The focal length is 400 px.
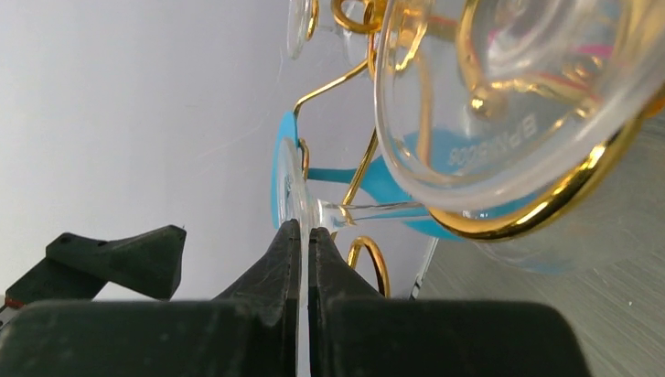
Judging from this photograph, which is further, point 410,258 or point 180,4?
point 410,258

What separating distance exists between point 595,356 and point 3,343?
1.596ft

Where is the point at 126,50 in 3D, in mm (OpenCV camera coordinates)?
(-269, -179, 499)

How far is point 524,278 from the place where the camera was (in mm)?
488

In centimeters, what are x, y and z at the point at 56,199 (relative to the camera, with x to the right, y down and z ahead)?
(-40.3, 1.5, 55.3)

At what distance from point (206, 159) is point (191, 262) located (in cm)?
18.7

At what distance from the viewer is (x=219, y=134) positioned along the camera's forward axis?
1.892ft

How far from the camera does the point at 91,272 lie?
0.934 feet

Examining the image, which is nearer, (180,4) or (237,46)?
(180,4)

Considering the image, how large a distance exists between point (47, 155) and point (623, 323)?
0.70 metres

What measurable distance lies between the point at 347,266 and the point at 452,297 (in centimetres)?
56.8

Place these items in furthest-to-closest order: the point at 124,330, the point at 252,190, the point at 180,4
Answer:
1. the point at 252,190
2. the point at 180,4
3. the point at 124,330

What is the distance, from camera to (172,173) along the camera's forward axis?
1.912 feet

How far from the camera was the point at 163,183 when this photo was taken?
0.59 metres

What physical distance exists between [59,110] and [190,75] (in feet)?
0.59

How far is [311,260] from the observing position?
0.10m

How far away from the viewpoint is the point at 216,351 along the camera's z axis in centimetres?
3.1

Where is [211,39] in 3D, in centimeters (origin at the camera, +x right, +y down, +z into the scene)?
(-16.3, -20.0, 52.1)

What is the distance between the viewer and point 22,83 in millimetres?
482

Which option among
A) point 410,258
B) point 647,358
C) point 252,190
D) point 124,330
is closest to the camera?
point 124,330

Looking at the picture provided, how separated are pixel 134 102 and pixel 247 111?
0.15 meters

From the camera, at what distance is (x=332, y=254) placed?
0.11 metres

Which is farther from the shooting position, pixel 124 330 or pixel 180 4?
pixel 180 4
